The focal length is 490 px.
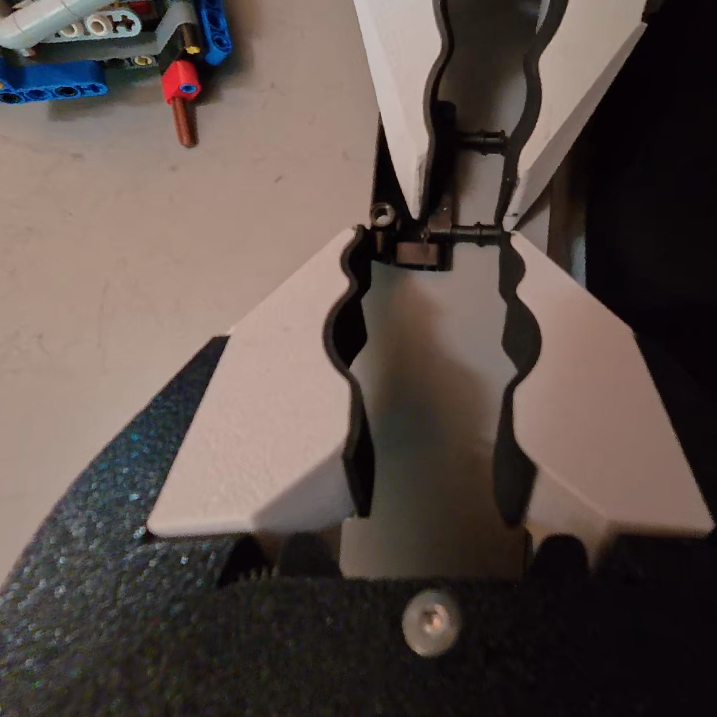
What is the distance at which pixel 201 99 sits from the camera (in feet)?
0.55

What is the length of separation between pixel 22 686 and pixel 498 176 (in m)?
0.15

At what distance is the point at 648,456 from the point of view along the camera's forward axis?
0.225 feet

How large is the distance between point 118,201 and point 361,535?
0.428 ft

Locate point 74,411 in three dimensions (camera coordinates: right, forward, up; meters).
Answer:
(-0.081, 0.163, -0.013)

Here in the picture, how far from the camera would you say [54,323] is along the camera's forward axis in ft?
0.55

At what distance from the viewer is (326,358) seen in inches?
3.60

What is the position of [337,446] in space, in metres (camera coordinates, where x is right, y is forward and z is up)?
(-0.002, 0.077, -0.012)

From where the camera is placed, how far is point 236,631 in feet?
0.18

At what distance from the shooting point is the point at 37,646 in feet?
0.21

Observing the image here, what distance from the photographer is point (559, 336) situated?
0.292ft

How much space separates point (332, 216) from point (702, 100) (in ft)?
0.41

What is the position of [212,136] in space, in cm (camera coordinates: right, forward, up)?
(-4.8, 16.6, 7.7)

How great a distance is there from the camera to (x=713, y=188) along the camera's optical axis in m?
0.12

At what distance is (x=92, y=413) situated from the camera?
16.2cm
